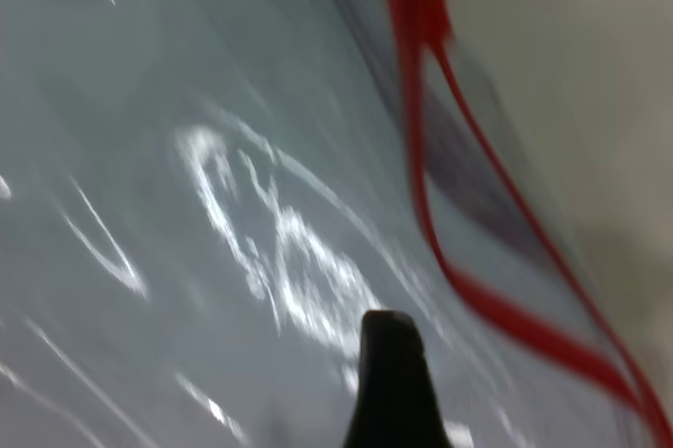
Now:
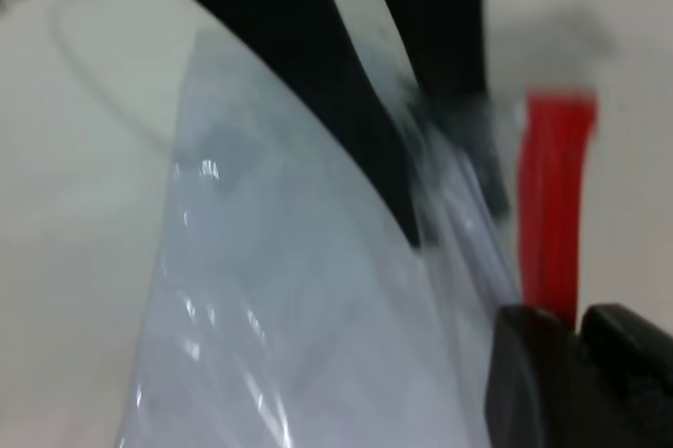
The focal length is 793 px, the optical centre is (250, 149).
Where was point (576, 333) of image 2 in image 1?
on the gripper
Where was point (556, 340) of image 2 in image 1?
on the gripper
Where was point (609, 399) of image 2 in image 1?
on the gripper
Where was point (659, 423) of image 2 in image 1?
on the gripper
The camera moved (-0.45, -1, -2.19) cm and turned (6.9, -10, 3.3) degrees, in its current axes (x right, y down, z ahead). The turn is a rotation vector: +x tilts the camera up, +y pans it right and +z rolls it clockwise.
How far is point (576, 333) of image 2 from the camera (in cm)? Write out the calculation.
Same point in image 1: it moves with the camera, so can't triangulate
Depth ≈ 11.4 cm
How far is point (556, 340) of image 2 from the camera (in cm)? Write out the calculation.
Same point in image 1: it moves with the camera, so can't triangulate
Depth ≈ 11.2 cm
